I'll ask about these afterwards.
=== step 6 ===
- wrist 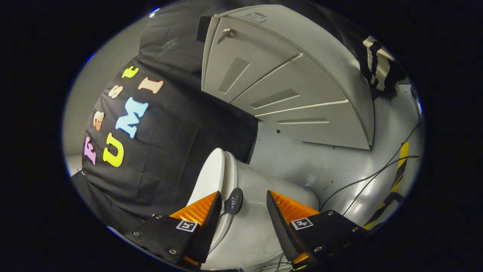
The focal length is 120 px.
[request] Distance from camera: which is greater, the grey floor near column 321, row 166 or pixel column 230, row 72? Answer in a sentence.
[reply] The grey floor near column 321, row 166 is further away.
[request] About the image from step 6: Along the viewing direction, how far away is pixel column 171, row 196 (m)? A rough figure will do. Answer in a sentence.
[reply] It's about 0.78 m away.
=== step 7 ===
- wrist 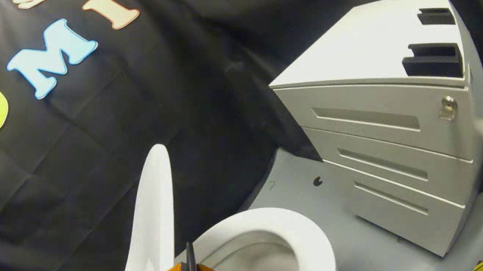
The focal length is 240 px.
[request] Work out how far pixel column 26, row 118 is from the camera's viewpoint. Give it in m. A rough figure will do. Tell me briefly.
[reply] Somewhere near 0.66 m.
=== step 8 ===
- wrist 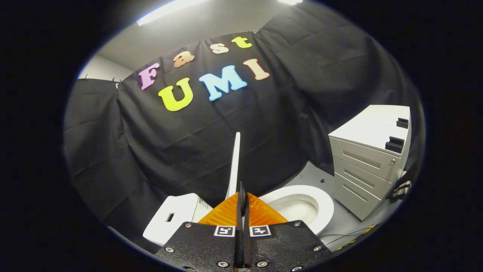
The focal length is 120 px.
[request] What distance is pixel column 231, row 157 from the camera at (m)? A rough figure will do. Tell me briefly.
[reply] Roughly 0.98 m.
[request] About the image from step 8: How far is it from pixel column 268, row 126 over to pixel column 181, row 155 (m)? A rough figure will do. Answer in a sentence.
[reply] My estimate is 0.78 m.
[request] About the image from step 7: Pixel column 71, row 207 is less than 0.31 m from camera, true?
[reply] no
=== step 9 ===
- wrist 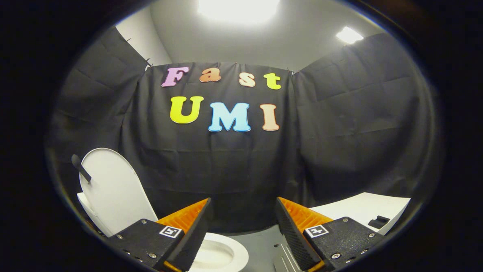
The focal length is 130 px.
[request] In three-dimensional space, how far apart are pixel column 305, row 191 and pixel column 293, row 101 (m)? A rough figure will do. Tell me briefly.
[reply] Approximately 1.01 m.
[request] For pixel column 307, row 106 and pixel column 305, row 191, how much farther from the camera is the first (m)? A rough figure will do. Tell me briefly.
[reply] About 0.17 m further away.
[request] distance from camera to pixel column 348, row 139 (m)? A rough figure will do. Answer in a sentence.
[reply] The depth is 0.73 m.
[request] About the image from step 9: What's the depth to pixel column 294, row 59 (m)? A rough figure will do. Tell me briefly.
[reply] 1.97 m from the camera.
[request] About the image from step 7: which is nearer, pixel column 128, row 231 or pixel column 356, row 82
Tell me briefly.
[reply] pixel column 356, row 82
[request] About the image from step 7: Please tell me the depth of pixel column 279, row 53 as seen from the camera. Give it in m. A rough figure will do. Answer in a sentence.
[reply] That's 1.03 m.
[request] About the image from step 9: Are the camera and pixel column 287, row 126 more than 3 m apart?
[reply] no
